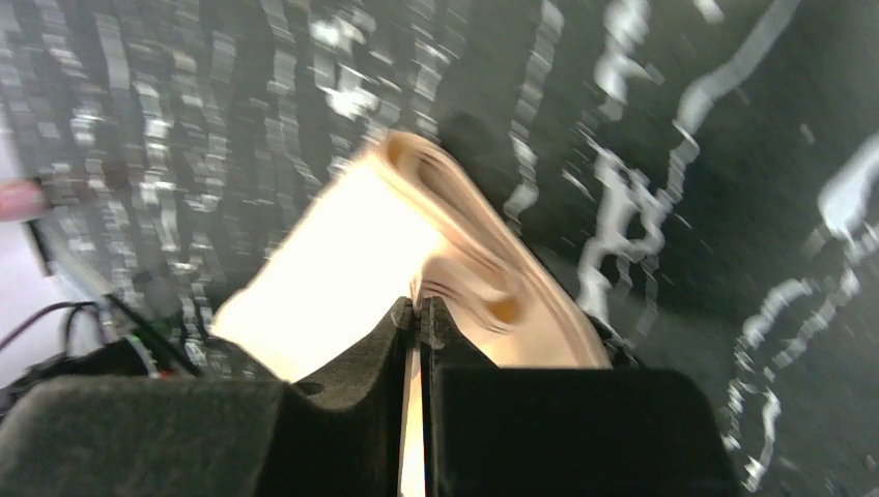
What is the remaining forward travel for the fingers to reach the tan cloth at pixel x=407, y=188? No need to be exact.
5 centimetres
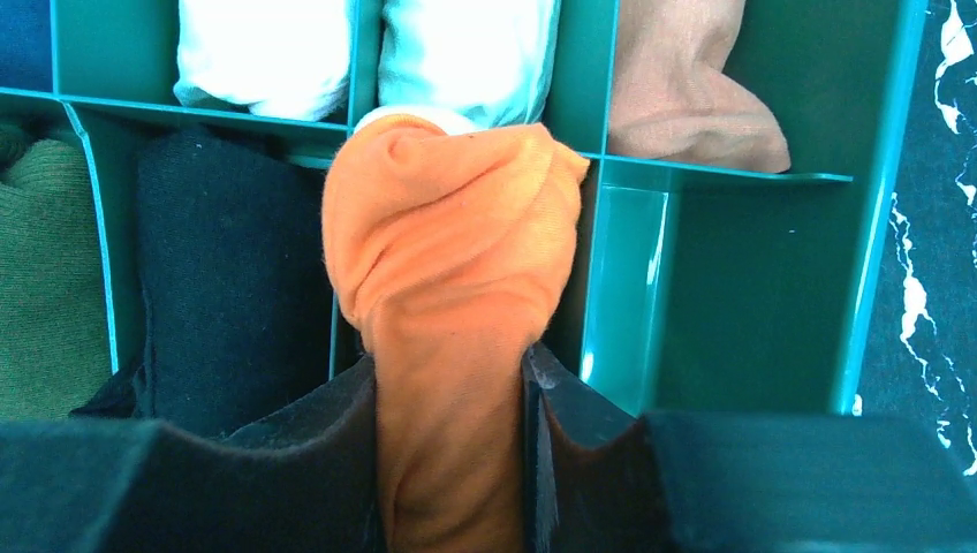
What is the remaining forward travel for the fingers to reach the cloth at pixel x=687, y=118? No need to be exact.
3 centimetres
